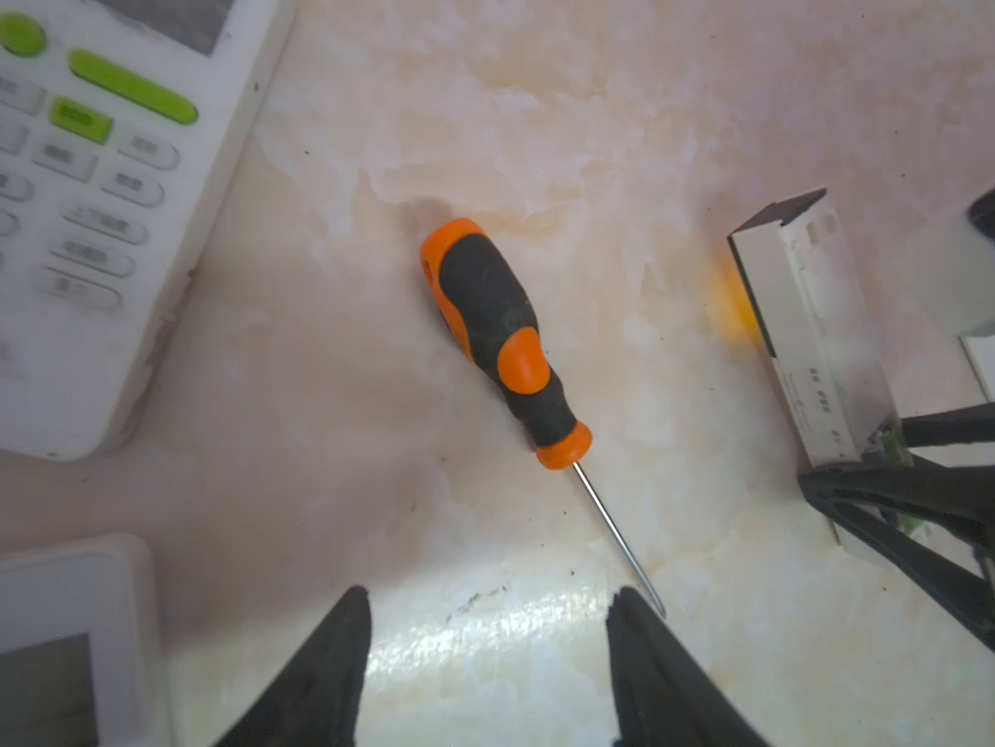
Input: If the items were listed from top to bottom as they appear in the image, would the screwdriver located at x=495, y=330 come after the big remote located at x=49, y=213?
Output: Yes
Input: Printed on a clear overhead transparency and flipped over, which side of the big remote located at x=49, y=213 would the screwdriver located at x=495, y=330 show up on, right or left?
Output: Left
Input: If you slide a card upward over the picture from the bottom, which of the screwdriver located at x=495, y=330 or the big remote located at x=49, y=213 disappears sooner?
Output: The screwdriver
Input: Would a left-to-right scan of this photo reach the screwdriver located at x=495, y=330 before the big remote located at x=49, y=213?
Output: No
